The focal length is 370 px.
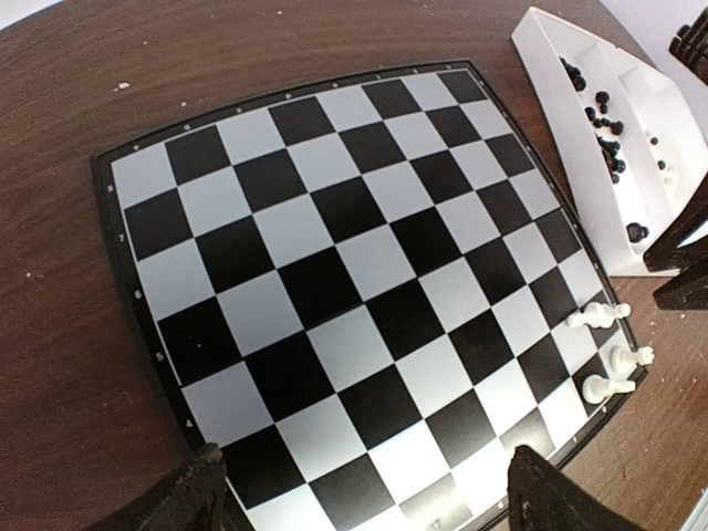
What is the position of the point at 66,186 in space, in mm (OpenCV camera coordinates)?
(-182, -55, 173)

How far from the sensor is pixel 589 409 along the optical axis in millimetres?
193

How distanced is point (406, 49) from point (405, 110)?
0.296 feet

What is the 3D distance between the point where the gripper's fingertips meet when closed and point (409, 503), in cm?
8.7

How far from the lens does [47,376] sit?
144 millimetres

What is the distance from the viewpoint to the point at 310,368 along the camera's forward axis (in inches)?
6.50

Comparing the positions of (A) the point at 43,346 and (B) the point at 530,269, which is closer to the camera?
(A) the point at 43,346

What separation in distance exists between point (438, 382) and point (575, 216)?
0.518 feet

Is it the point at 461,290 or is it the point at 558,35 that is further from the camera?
the point at 558,35

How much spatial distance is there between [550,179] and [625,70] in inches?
11.35

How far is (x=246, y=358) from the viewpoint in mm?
160

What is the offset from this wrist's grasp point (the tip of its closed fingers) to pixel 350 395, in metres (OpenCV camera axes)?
(-0.008, 0.002, 0.072)

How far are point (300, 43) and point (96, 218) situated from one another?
19.0cm

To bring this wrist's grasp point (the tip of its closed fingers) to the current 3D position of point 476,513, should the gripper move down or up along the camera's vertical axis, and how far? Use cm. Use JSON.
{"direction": "down", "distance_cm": 7.0}

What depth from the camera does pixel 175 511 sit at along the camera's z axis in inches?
2.51

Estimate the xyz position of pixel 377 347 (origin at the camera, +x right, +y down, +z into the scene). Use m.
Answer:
(0.007, 0.034, 0.175)

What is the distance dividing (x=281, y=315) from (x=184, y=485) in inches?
4.08

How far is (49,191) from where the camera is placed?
169 millimetres

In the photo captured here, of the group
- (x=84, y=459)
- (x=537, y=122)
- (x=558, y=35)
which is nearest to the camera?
(x=84, y=459)

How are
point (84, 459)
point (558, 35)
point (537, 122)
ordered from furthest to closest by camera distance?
point (558, 35)
point (537, 122)
point (84, 459)

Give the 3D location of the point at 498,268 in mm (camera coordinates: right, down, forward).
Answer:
(77, -5, 204)

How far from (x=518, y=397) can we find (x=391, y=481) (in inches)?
3.23

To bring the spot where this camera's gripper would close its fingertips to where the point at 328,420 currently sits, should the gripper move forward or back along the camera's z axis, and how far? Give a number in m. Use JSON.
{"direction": "forward", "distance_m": 0.067}

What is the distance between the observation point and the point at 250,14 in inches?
9.55

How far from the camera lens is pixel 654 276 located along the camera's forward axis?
0.261 metres

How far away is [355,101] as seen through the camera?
21.5cm
